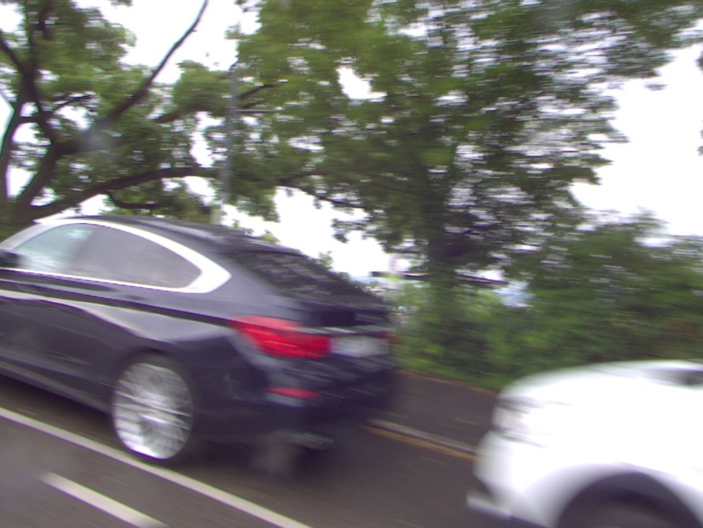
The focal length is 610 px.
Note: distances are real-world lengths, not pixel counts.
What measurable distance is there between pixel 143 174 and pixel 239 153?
3.52 metres

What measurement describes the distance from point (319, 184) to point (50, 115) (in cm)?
704

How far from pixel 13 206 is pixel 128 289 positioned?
12029mm

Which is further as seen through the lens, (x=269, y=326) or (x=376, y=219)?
(x=376, y=219)

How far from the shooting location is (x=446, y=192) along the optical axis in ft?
25.7

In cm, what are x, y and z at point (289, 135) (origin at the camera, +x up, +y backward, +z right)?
(168, -844, -83)

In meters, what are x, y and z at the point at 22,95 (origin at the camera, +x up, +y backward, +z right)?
(3.92, -15.46, -7.92)

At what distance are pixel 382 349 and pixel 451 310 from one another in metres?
3.71

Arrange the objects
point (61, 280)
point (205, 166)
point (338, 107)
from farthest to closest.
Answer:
point (205, 166) > point (338, 107) > point (61, 280)

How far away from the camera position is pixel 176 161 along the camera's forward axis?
16609 mm

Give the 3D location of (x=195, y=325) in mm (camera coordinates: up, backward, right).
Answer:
(-370, -3978, -982)

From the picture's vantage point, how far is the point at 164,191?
733 inches

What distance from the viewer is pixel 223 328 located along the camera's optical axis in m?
3.92

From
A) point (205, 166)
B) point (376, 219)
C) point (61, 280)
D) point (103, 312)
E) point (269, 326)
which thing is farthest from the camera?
point (376, 219)

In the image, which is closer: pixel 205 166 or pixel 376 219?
pixel 205 166

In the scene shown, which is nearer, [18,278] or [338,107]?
[18,278]

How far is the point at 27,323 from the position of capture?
481 cm

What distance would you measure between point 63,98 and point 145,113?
366 cm

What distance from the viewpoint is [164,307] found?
13.6ft

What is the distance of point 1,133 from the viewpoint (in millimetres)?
15755

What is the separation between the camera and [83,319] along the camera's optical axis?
447 cm

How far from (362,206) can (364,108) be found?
10.2 meters

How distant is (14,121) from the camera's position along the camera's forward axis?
1567 centimetres
